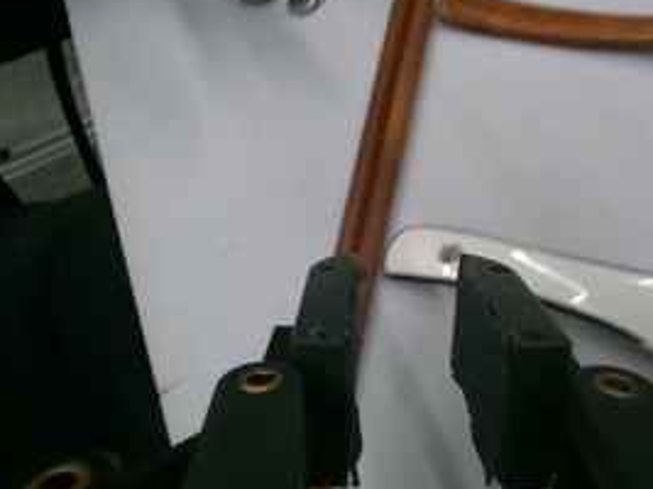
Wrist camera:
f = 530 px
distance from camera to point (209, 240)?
In camera coordinates, point (209, 240) has a depth of 17.2 cm.
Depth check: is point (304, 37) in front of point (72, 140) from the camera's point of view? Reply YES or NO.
YES.
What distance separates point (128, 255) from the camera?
In camera coordinates, point (128, 255) has a depth of 17.7 cm.
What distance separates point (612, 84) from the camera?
Seen from the camera, point (612, 84) lies at a depth of 16.7 cm.
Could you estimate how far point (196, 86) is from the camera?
The depth of point (196, 86) is 21.2 cm.
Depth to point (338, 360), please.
Point (338, 360) has a depth from the camera of 7.1 cm.
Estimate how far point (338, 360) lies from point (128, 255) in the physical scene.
The Euclidean distance from point (128, 255) to point (338, 360) measures 12.6 cm.
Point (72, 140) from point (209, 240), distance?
From point (72, 140) to point (209, 240) it is 120.3 cm.
